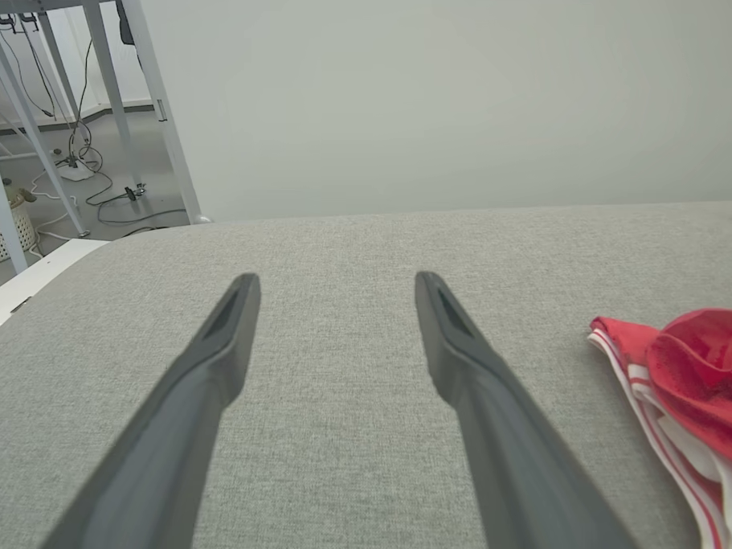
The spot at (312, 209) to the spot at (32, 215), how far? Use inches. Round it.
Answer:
55 in
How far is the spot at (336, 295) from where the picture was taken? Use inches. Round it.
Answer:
12 in
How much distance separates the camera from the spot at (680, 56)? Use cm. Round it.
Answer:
53 cm
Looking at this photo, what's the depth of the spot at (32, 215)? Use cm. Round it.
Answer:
138 cm
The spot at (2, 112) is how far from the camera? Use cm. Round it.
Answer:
224 cm
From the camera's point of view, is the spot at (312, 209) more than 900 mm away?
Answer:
no
